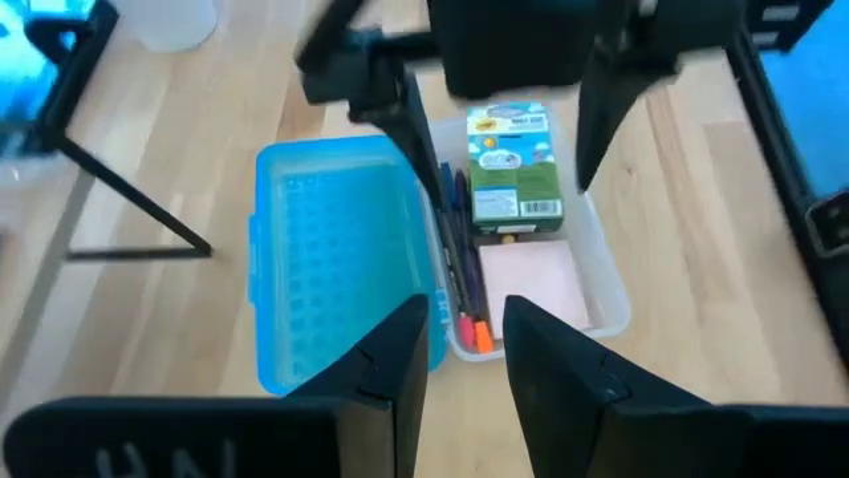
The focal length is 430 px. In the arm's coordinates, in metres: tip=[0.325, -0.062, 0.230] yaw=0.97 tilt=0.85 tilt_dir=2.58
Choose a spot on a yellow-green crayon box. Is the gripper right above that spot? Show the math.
Yellow-green crayon box: at (512, 173)
Going straight down, the gripper lands at: (456, 421)
Offset right in the image ≈ 0.050 m
Offset up in the image ≈ 0.186 m
Image right, in the arm's axes = (cos(yaw), sin(yaw)) = (cos(0.97), sin(0.97)) = (0.565, 0.825)
Image up, in the arm's axes = (-sin(yaw), cos(yaw)) = (-0.825, 0.565)
Move = offset right × image right + offset up × image up = 0.050 × (0.565, 0.825) + 0.186 × (-0.825, 0.565) = (-0.125, 0.146) m
Target = tip + move = (0.325, -0.062) + (-0.125, 0.146) = (0.200, 0.084) m
Distance to move = √((-0.125)² + 0.146²) = 0.192 m
Lined up (within 0.02 m)? 0.192 ≥ 0.02, so no
